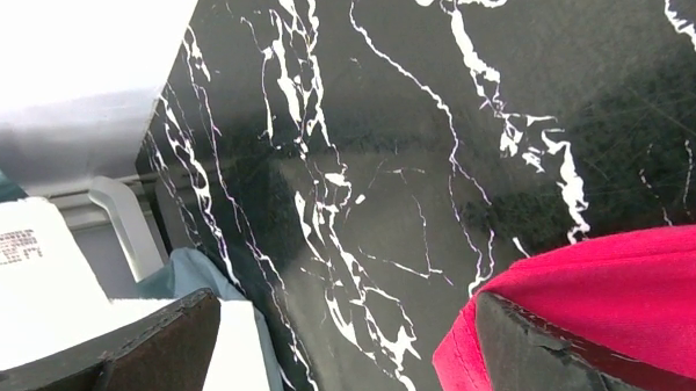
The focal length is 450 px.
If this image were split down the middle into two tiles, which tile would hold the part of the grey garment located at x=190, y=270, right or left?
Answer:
Left
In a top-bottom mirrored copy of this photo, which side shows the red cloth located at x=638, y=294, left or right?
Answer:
Right
